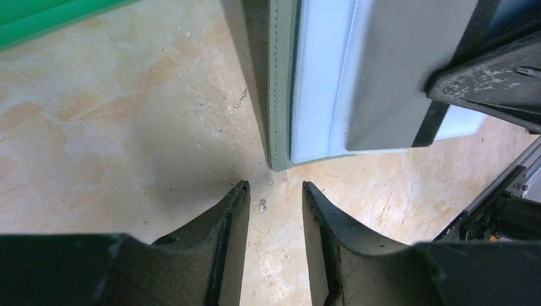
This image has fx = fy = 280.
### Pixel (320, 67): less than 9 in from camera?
yes

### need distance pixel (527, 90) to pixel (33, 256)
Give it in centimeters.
17.9 cm

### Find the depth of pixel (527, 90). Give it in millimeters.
127 mm

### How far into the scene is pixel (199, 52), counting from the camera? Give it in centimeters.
12.3 cm

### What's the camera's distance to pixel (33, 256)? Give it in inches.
1.3 in

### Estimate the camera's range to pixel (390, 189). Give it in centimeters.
24.1 cm

